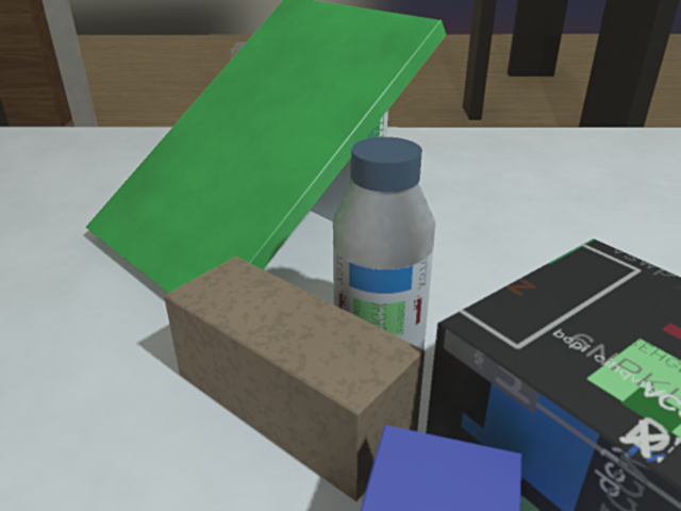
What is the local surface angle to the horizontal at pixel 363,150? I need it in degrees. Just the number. 0
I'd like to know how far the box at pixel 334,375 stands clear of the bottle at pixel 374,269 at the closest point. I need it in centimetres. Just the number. 1.1
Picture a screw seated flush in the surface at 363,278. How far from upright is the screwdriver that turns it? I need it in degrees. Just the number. 90
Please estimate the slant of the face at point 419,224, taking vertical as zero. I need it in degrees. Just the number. 25
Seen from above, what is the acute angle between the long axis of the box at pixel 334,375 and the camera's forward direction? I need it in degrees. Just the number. 50
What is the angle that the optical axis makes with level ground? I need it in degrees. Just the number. 32
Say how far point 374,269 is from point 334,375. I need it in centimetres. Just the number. 5.3
